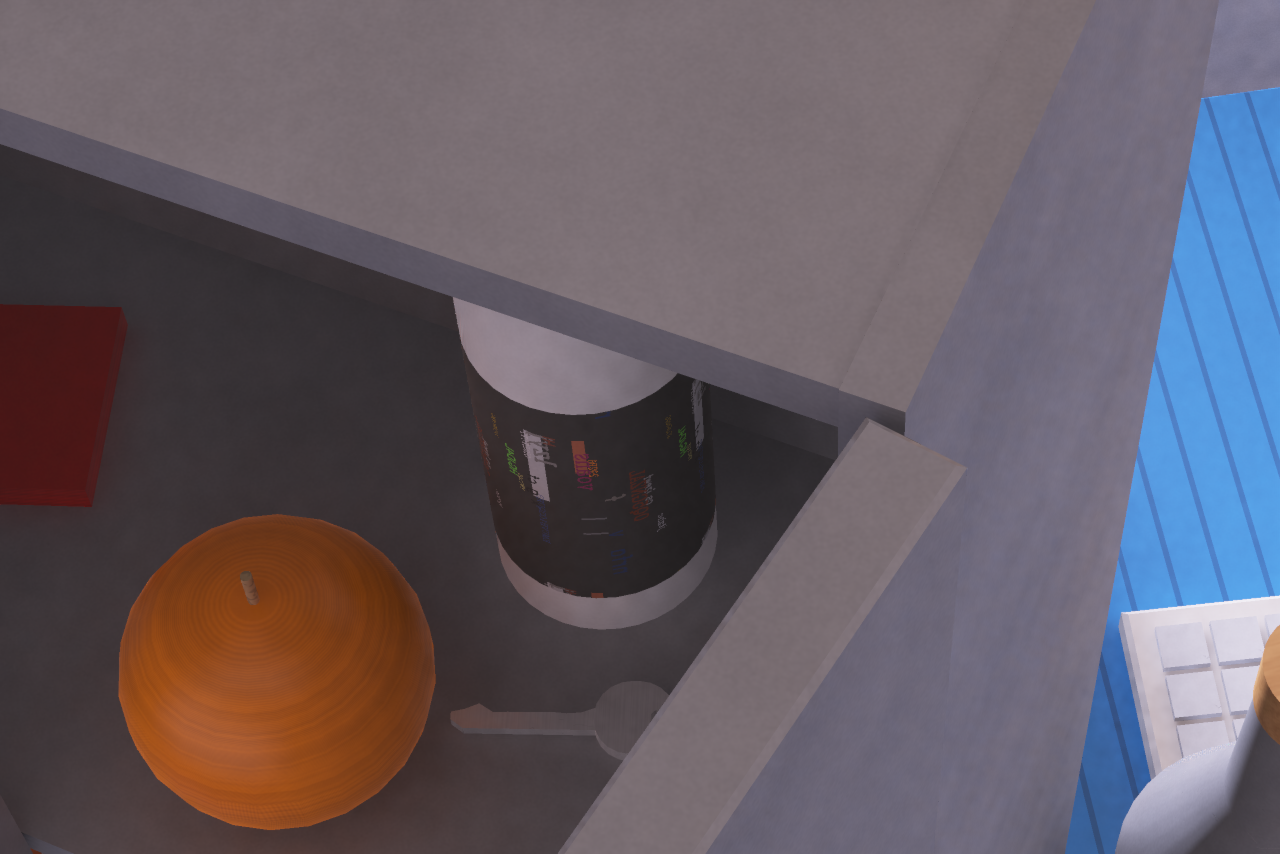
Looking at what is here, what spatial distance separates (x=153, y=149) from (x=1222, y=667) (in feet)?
2.17

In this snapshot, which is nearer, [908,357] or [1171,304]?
[908,357]

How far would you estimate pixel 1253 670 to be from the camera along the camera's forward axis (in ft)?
3.16

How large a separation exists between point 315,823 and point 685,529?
0.344 ft

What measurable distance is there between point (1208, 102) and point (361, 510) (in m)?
0.54

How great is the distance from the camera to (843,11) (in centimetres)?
37.8

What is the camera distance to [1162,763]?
3.111ft

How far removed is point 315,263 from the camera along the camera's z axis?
0.71 m

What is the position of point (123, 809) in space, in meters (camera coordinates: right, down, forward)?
(-0.117, 0.087, 0.642)

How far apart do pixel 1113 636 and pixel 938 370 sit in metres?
0.65

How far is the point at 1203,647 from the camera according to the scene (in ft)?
3.17

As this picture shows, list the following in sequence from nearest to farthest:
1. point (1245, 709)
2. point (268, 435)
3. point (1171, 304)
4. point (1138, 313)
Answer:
point (1138, 313) < point (268, 435) < point (1245, 709) < point (1171, 304)

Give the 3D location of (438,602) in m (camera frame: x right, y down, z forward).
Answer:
(-0.047, 0.041, 0.667)

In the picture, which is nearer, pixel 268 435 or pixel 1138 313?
pixel 1138 313

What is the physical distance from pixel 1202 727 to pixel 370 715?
1.416ft

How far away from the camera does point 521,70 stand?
1.231 ft

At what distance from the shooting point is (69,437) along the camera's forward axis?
688 millimetres

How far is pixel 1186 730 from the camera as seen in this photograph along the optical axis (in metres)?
0.95

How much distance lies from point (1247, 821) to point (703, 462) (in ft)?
0.56

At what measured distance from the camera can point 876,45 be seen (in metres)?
0.38

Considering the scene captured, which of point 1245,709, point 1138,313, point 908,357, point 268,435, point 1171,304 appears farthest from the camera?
point 1171,304

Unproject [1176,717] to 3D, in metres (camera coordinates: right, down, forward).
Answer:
(0.180, 0.098, 0.954)

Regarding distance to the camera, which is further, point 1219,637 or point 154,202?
point 1219,637
